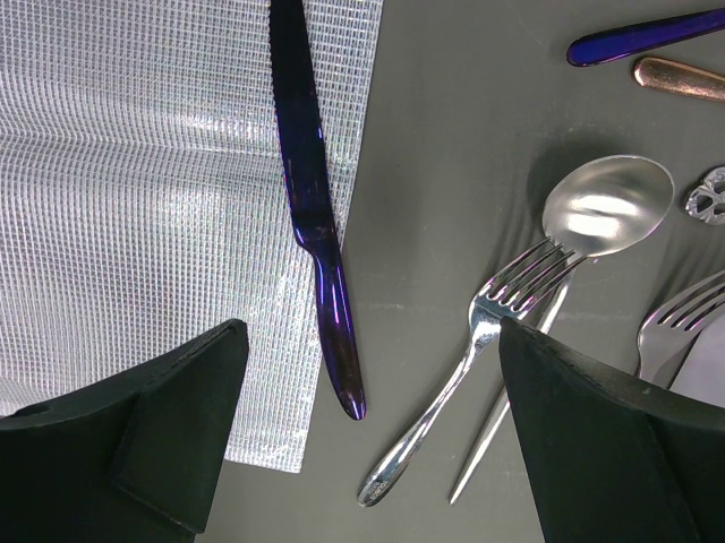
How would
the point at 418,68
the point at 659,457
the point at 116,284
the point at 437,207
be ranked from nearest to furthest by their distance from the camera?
the point at 659,457
the point at 418,68
the point at 437,207
the point at 116,284

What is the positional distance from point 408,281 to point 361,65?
9.7 centimetres

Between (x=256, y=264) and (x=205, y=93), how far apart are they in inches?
3.05

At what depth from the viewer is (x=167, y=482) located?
9.3cm

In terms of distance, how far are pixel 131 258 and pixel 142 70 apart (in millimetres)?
85

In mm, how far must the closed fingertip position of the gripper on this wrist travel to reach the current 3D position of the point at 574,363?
67

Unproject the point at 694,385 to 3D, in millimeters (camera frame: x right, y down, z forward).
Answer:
(164, 57, 220)

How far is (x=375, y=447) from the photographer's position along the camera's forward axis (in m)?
0.250

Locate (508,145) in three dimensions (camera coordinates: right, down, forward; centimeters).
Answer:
(5.9, -5.4, 18.7)

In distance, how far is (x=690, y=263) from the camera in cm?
20.2

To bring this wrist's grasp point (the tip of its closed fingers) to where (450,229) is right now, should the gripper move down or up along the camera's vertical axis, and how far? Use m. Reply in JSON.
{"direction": "up", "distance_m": 0.039}

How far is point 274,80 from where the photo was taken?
0.179 meters

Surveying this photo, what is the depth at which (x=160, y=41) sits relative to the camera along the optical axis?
17.7 centimetres

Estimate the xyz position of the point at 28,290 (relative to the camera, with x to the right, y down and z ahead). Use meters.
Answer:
(-0.171, 0.009, 0.220)

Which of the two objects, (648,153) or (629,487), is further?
(648,153)

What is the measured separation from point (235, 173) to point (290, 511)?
0.679 ft

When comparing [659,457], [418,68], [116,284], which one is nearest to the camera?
[659,457]

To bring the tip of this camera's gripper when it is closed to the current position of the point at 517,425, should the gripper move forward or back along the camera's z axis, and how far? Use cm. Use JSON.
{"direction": "back", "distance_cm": 1.8}

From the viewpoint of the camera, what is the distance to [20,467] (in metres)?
0.055

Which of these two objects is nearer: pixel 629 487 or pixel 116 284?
pixel 629 487

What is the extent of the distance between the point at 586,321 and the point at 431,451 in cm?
11.1

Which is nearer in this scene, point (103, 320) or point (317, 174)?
point (317, 174)

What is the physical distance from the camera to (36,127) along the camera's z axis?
196mm

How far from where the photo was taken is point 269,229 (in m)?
0.204

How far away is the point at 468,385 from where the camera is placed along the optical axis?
0.762 ft

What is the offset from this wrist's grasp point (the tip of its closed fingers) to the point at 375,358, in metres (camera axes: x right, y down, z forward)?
(0.003, 0.025, 0.079)
